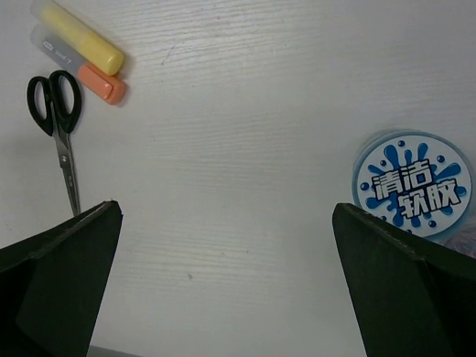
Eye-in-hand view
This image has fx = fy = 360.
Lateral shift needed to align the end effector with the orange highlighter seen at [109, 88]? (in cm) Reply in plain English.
The lateral shift required before the jaws line up with the orange highlighter seen at [109, 88] is 10.5 cm left.
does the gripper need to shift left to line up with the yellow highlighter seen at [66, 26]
Yes.
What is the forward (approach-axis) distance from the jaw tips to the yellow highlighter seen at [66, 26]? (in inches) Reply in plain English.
To be level with the yellow highlighter seen at [66, 26], the gripper must still advance 9.1 in.
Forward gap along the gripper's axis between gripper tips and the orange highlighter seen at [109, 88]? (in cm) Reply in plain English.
Along the tool axis, the orange highlighter seen at [109, 88] sits beyond the tool tip by 17.9 cm.
